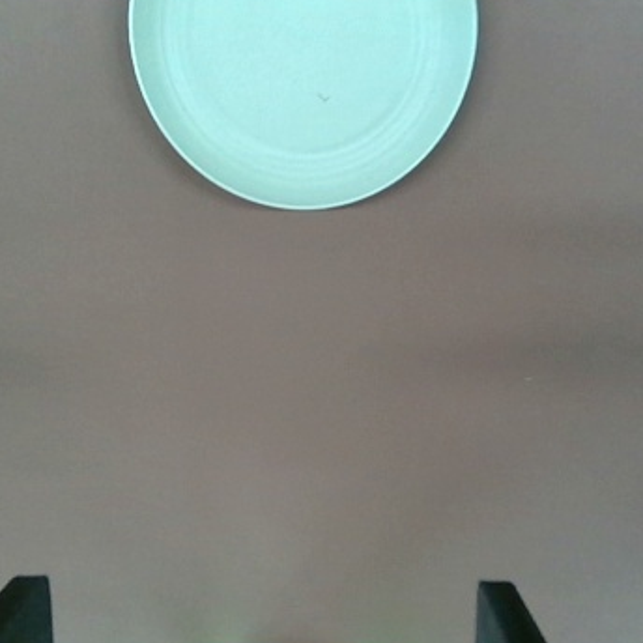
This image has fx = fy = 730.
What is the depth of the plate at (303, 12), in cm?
48.4
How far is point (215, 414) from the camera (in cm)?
58.8
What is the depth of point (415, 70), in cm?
49.3
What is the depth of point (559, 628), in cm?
66.7
